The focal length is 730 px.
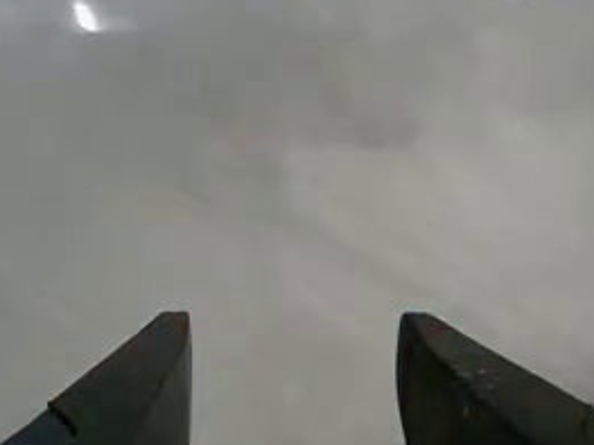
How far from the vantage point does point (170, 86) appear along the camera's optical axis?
20.5 centimetres

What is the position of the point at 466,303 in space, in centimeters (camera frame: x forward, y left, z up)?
(23.4, -5.3, -2.5)

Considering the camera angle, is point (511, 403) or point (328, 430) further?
point (328, 430)

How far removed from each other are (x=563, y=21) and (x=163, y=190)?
122 millimetres

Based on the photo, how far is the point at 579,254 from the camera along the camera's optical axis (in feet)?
0.766

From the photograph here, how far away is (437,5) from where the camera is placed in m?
0.204

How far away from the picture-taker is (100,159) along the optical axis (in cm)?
21.0

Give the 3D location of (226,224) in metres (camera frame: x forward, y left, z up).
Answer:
(0.219, 0.021, -0.001)

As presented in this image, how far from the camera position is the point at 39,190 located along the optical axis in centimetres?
21.1

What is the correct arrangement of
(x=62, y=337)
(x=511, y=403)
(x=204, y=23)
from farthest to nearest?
(x=62, y=337), (x=204, y=23), (x=511, y=403)

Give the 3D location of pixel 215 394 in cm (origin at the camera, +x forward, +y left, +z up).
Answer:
(23.6, 2.7, -5.6)

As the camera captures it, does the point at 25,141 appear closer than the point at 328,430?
Yes

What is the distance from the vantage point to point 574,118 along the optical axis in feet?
0.716

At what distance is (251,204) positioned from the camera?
0.714 ft

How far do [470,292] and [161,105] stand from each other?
0.363ft

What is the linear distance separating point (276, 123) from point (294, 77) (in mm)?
14

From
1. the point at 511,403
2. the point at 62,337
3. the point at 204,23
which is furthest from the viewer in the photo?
the point at 62,337

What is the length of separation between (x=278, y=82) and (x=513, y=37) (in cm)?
6.6

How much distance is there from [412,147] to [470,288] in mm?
50

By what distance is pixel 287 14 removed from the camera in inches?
7.95

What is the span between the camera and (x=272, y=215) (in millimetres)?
219

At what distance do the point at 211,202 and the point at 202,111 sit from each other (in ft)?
0.088
